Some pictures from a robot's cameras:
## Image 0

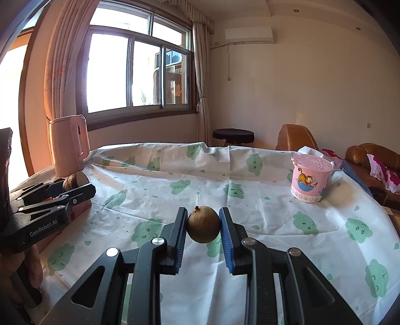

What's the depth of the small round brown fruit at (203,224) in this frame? about 10.2 cm
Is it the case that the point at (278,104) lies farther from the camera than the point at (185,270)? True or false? true
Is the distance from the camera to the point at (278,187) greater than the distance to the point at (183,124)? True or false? false
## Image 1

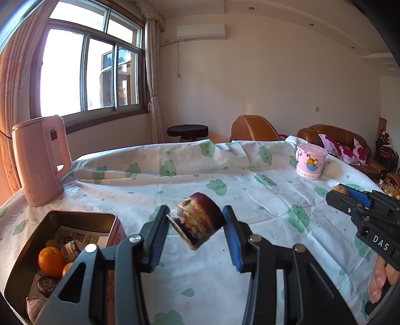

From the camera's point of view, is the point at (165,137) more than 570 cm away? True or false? false
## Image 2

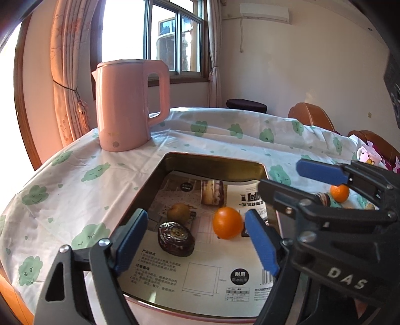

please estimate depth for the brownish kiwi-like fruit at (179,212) about 16.4 cm
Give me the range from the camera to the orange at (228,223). about 14.6 cm
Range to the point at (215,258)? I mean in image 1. about 17.1 cm
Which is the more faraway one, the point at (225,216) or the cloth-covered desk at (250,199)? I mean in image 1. the cloth-covered desk at (250,199)
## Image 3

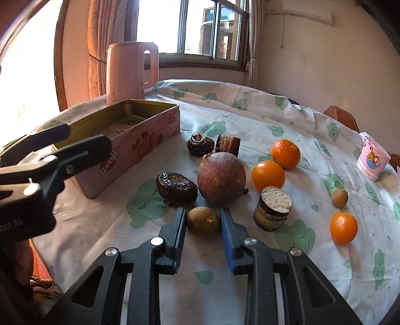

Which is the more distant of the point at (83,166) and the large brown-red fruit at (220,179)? the large brown-red fruit at (220,179)
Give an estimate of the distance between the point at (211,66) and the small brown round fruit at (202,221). about 184.8 cm
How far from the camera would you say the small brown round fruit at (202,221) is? about 10.7 cm
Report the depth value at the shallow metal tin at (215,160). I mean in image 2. about 22.3 cm
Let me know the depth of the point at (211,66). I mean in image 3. about 146.2 cm
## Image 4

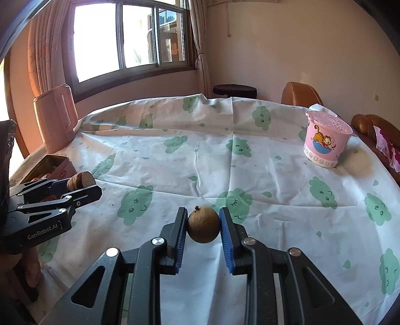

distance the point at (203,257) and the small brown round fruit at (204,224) about 5.2 cm
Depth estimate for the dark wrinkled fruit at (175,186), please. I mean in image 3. about 13.1 cm
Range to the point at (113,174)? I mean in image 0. about 39.7 cm
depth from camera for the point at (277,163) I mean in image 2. about 29.0 cm
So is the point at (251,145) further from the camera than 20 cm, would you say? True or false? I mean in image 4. true
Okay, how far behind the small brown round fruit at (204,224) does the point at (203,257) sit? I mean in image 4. about 2.8 cm
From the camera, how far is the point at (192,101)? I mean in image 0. about 222.6 cm
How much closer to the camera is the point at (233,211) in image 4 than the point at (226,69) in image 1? 184.3 cm
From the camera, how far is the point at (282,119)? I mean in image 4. about 30.3 cm
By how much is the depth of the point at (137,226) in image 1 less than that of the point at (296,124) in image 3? 11.5 cm
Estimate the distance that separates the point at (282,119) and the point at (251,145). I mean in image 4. about 11.8 cm
